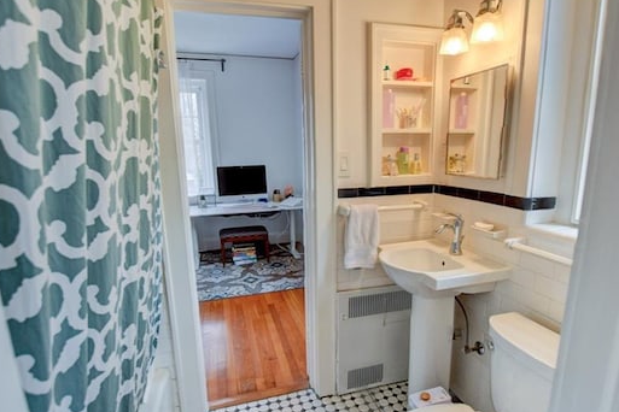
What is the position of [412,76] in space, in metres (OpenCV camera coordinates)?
(0.54, -0.67, 1.80)

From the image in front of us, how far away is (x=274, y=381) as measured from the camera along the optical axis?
2.07 metres

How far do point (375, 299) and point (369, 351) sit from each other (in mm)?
322

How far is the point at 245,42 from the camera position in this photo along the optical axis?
3670 millimetres

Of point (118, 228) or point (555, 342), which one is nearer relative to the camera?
point (118, 228)

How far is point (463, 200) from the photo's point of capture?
5.61ft

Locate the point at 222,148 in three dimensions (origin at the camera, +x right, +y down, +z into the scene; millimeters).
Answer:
(-1075, -705, 4341)

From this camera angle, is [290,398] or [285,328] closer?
[290,398]

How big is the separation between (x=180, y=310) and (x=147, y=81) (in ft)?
3.41

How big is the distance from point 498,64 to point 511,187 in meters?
0.53

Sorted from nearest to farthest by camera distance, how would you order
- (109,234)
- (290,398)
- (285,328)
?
(109,234)
(290,398)
(285,328)

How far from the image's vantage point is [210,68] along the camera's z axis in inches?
163

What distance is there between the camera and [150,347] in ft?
3.93

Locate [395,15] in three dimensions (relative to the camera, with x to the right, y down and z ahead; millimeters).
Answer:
(418, -921, 1686)

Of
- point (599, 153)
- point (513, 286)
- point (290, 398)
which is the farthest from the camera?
point (290, 398)

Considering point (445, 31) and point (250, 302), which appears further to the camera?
point (250, 302)

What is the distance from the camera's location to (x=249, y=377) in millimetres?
2114

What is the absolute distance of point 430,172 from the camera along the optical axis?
74.1 inches

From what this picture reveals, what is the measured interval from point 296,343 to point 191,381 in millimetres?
893

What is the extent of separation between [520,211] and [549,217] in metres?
0.13

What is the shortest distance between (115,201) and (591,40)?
65.5 inches

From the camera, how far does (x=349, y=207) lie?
1.69 meters

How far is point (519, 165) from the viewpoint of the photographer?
4.58ft
